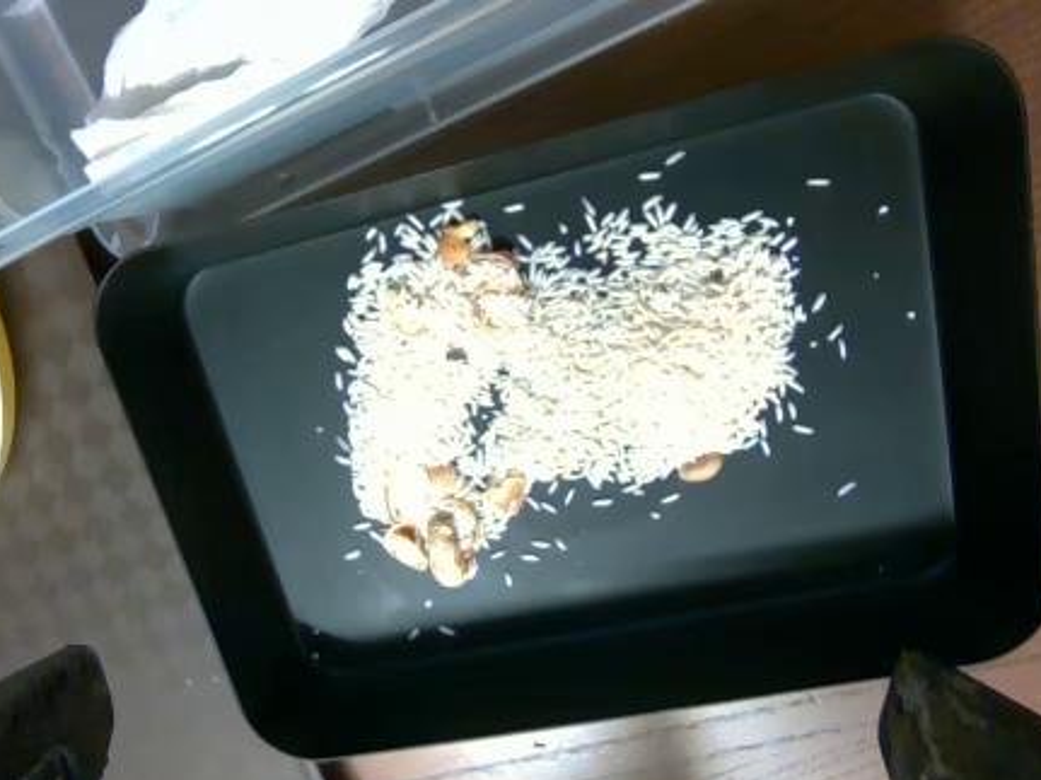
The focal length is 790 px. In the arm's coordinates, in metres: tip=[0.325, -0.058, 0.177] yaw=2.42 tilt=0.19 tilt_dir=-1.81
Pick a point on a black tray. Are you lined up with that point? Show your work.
Black tray: pixel (759, 595)
Spot straight below the gripper: (535, 394)
Gap right in the picture ≈ 0.084 m
Gap up in the picture ≈ -0.075 m
Picture right, in the arm's axes = (cos(yaw), sin(yaw)) = (cos(2.42), sin(2.42)) = (-0.751, 0.661)
Picture up, in the arm's axes = (-sin(yaw), cos(yaw)) = (-0.661, -0.751)
Move = gap right · picture right + gap up · picture up = 0.084 · (-0.751, 0.661) + (-0.075) · (-0.661, -0.751) = (-0.014, 0.112) m
New position = tip + move = (0.325, -0.058) + (-0.014, 0.112) = (0.311, 0.054) m
Length of the move = √((-0.014)² + 0.112²) = 0.113 m
Lined up (within 0.02 m)? 0.113 ≥ 0.02, so no
